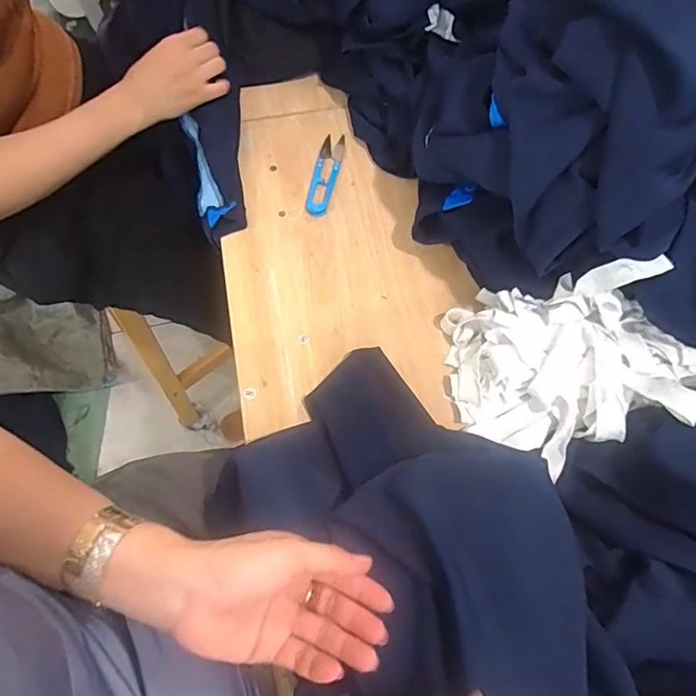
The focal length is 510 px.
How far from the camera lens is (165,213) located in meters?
0.65

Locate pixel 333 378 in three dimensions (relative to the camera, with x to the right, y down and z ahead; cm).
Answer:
(-1.4, 2.8, 49.4)

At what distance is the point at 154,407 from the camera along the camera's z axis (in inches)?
50.44

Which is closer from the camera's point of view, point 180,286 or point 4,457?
point 4,457

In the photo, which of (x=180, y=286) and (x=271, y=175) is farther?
(x=180, y=286)

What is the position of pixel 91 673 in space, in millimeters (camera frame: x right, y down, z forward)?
(-131, 165, 271)

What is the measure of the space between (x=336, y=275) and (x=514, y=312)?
0.617ft

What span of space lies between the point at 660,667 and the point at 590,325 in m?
0.26

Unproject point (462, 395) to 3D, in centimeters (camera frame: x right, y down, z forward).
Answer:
(10.9, 4.4, 48.6)

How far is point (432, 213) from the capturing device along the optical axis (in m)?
0.50

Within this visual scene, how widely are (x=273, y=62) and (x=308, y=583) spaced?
0.59 meters

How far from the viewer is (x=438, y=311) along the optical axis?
528mm

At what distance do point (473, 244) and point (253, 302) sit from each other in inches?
9.08

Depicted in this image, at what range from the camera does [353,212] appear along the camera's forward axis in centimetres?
56.9

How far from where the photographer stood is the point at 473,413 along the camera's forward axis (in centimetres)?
48.0

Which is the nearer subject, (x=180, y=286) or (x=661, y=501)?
(x=661, y=501)

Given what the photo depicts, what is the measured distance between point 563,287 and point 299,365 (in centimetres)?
26.4

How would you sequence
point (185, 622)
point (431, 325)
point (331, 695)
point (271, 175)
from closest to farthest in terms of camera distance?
point (185, 622) → point (331, 695) → point (431, 325) → point (271, 175)

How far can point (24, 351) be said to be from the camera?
1.29m

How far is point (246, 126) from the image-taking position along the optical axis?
606mm

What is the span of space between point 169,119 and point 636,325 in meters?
0.55

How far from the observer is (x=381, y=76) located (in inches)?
22.06

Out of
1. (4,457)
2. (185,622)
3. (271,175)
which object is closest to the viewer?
(185,622)
